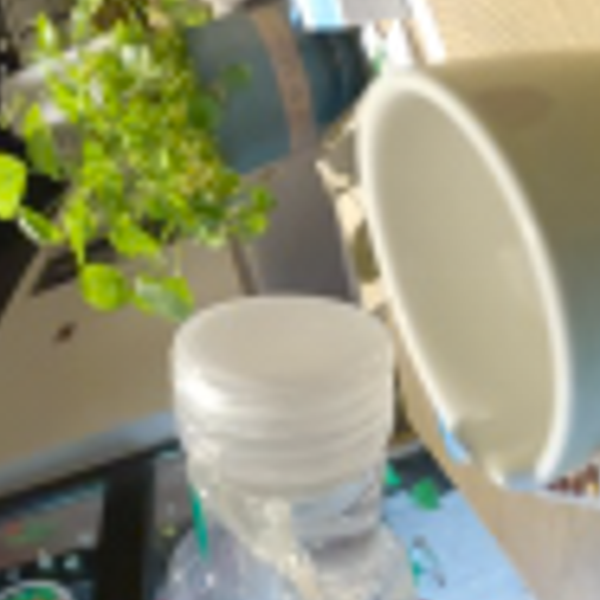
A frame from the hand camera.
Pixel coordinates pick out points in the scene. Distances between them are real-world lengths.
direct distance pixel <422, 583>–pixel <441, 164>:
117 cm
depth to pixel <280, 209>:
141 cm
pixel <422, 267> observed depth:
14 cm
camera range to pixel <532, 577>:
35 cm
